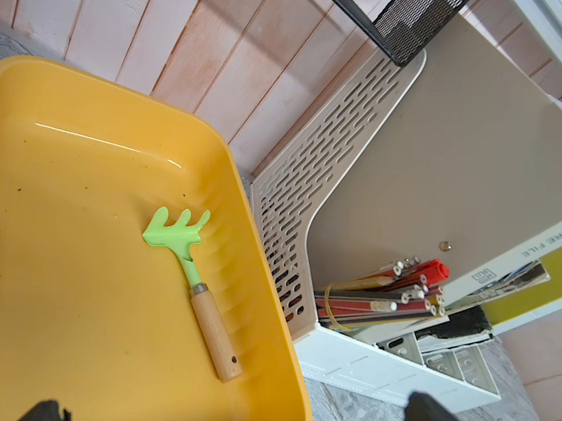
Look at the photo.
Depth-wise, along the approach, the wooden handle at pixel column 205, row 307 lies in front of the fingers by 20 centimetres.
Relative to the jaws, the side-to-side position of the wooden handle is 3 centimetres to the left.
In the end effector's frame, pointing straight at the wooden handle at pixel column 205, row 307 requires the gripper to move down.
